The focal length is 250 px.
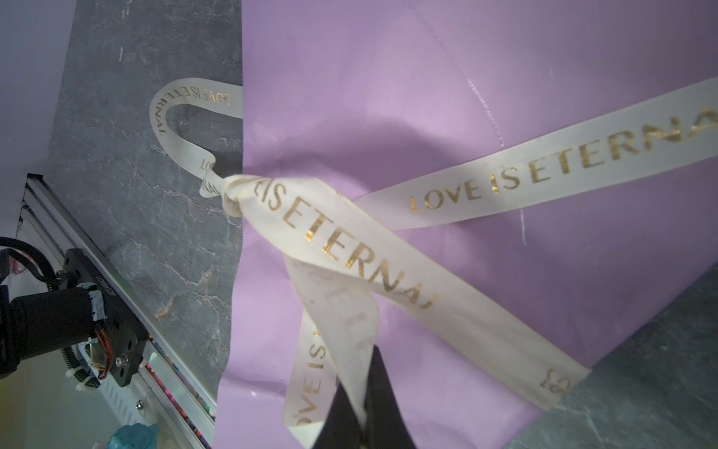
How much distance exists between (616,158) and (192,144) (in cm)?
31.3

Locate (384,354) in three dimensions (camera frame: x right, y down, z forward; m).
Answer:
(0.012, 0.068, 0.132)

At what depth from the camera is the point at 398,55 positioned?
0.107 meters

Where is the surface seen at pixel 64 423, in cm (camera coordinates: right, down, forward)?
(-42.1, 27.4, 35.6)

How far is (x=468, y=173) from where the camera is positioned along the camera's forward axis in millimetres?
111

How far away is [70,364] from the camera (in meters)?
0.336

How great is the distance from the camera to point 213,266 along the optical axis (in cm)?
23.9

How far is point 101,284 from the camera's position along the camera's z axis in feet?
1.035

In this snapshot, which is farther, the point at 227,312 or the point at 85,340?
the point at 85,340

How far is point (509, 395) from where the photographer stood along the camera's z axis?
0.108 meters

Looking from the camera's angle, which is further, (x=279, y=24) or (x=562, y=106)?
(x=279, y=24)

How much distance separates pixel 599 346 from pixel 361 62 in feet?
0.487

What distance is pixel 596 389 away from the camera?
0.123m

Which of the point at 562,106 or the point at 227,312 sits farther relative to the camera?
the point at 227,312

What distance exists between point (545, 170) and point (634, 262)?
0.144 feet

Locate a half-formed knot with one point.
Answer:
(232,189)

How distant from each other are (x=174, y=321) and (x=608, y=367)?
347 mm

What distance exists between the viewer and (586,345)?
0.331 ft
